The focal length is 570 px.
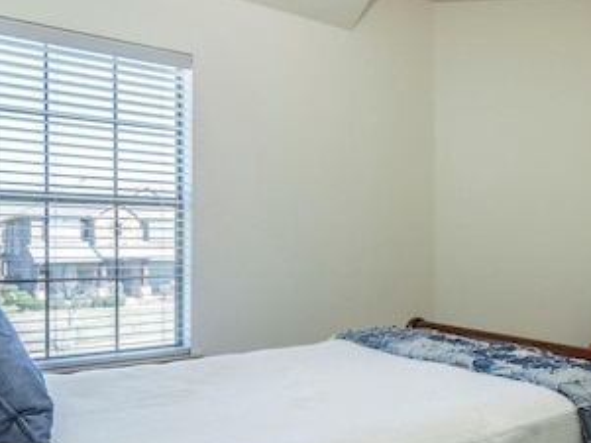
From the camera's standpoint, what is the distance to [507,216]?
346cm

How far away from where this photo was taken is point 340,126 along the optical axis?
337 centimetres

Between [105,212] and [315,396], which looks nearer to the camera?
[315,396]

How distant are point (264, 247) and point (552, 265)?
1759 mm

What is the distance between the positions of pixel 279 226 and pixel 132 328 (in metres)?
0.87

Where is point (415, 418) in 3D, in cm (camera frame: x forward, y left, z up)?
(129, -28, -46)

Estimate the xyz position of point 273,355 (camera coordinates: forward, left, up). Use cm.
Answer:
(216, 7, -50)

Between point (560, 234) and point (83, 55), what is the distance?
8.86 feet

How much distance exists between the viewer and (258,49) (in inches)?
125

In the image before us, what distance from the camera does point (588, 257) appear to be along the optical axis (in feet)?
10.6

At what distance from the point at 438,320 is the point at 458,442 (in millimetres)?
2473

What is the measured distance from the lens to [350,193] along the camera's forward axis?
133 inches

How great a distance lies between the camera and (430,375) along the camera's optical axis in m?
1.69

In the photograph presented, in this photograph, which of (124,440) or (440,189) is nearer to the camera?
(124,440)

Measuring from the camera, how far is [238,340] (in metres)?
3.04

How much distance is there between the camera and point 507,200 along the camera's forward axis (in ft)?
11.4

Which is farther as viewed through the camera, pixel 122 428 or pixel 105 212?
pixel 105 212

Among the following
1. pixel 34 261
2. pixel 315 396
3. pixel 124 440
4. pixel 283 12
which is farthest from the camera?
pixel 283 12

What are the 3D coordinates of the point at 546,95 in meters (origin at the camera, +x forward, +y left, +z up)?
(3.41, -1.58, 0.80)

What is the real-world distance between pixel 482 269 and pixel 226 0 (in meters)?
2.10

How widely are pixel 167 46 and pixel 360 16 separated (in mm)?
1117

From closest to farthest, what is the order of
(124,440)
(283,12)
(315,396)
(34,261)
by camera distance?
(124,440), (315,396), (34,261), (283,12)

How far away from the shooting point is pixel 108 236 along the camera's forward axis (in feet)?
9.45
